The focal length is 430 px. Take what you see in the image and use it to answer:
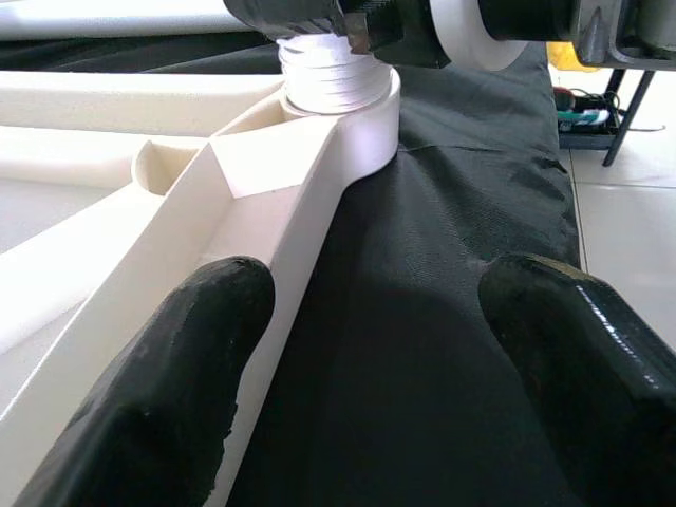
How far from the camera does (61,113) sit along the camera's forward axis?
23.5cm

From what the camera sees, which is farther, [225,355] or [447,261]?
[447,261]

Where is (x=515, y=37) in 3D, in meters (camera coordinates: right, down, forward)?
(0.050, -0.063, 0.124)

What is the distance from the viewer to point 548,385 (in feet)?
0.25

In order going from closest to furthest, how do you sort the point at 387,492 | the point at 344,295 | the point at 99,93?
the point at 387,492 < the point at 344,295 < the point at 99,93

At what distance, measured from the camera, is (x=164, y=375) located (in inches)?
2.40

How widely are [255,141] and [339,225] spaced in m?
0.05

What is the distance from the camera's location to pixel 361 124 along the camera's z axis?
0.633 ft

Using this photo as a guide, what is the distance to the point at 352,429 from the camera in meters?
0.14

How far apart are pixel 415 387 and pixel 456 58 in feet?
0.34

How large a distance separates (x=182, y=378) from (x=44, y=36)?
0.40 meters

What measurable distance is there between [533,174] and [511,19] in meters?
0.10

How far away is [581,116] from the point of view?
94.2 cm

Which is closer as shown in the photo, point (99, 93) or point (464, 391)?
point (464, 391)

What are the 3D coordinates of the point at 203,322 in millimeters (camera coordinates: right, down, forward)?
(-23, 12, 72)

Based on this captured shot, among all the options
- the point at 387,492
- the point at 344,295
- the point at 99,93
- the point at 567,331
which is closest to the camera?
the point at 567,331

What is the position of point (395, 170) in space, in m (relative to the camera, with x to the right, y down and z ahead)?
(0.027, -0.042, 0.217)

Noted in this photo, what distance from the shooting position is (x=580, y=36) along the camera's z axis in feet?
0.36

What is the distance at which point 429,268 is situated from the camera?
17.4cm

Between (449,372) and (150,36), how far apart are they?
33.4 centimetres

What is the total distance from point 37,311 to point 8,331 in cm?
1.1

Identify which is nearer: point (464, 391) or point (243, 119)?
point (464, 391)

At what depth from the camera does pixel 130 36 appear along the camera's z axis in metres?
0.33
